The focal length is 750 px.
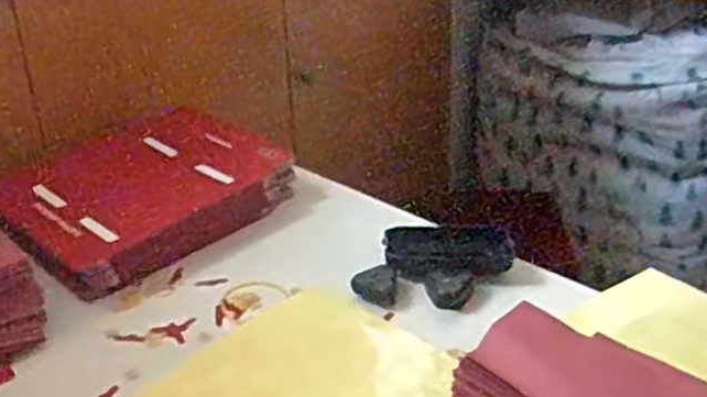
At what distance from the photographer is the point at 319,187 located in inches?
32.08

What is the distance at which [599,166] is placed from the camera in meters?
1.441

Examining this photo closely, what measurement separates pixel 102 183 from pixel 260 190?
164mm

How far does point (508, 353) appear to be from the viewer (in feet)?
1.779

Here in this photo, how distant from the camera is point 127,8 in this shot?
0.876 m

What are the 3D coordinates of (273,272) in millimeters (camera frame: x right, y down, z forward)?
(-75, 66, 687)

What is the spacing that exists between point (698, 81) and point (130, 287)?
3.413 ft

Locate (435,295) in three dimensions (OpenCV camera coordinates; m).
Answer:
(0.067, 0.081, 0.658)

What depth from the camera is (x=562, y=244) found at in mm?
1490

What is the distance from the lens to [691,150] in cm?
137.0

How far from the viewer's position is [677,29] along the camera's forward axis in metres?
1.310

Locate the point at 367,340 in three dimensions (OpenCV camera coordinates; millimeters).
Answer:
(9, 112, 611)

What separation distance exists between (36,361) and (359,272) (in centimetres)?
27.5

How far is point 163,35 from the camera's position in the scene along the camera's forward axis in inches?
36.12

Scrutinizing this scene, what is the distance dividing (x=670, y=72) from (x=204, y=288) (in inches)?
38.55

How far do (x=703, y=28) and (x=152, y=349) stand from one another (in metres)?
1.094

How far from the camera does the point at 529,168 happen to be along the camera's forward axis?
4.861 ft
